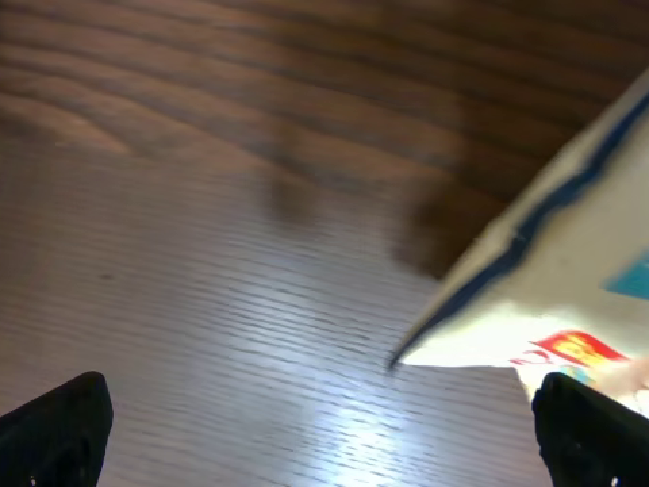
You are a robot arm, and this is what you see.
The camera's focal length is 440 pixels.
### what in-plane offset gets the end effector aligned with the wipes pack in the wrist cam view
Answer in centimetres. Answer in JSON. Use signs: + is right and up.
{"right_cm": 7, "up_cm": 2}

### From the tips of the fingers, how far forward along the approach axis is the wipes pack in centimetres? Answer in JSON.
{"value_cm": 2}

